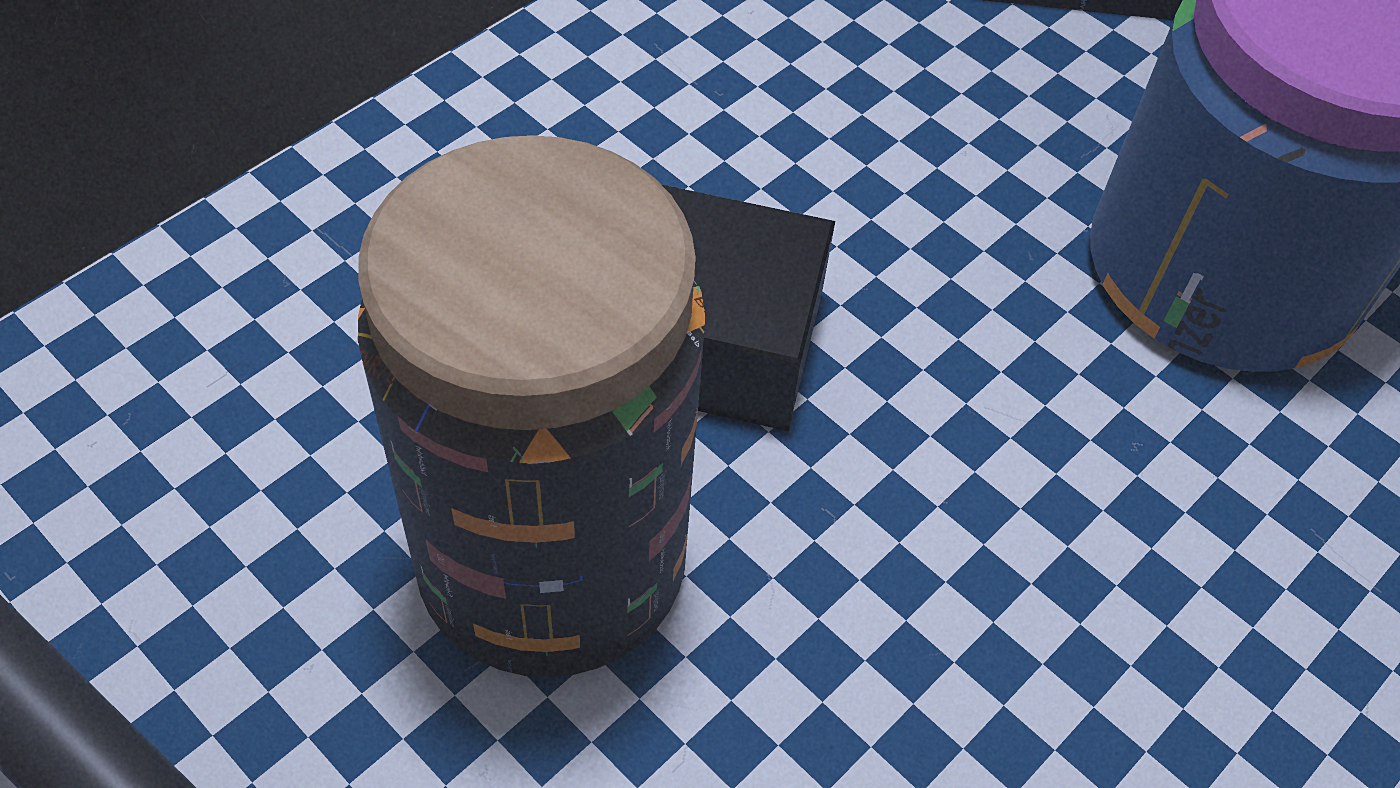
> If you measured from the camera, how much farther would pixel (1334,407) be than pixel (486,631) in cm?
Roughly 7.9cm.
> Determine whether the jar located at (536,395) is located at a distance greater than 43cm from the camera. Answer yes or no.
No.
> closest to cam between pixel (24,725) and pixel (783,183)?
Pixel (24,725).
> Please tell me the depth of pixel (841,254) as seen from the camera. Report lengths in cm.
Roughly 43.4cm.
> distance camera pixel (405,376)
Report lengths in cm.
Roughly 26.3cm.
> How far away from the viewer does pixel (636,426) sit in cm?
Roughly 27.2cm.
